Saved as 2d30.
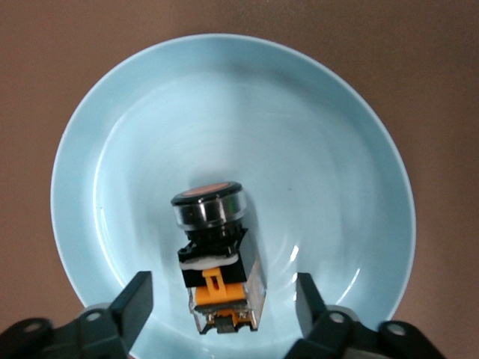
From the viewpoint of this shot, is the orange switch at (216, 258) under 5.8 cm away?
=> Nope
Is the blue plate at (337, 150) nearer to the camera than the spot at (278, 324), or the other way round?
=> The blue plate at (337, 150)
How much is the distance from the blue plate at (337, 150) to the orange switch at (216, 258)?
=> Around 7.5 cm
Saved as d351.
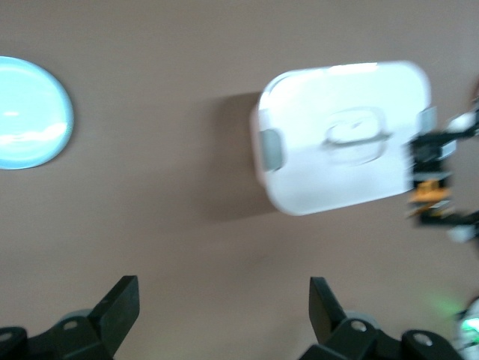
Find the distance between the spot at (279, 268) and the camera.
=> Around 66.8 cm
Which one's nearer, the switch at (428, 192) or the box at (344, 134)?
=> The switch
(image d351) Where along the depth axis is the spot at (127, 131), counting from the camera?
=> Around 55.0 cm
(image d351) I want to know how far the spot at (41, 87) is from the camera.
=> Around 50.1 cm
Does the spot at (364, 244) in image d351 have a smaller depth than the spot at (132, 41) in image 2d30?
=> Nope
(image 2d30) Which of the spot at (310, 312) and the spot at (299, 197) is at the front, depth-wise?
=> The spot at (310, 312)
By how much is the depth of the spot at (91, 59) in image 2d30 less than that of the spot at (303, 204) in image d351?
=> 33.1 cm
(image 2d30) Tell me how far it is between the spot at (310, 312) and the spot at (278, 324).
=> Around 5.0 cm
